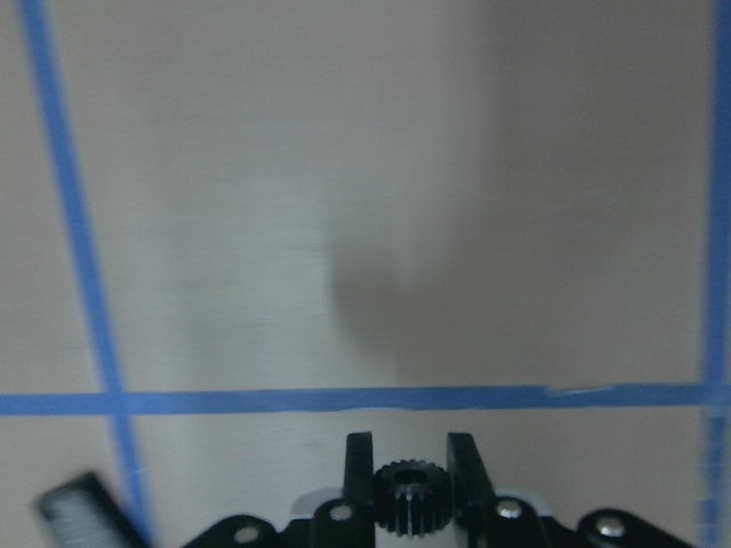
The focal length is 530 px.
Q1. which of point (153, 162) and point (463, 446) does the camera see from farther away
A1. point (153, 162)

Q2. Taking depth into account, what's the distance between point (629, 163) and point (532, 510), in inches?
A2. about 5.2 inches

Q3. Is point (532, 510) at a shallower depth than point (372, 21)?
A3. yep

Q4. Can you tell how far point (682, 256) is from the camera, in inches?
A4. about 7.6 inches

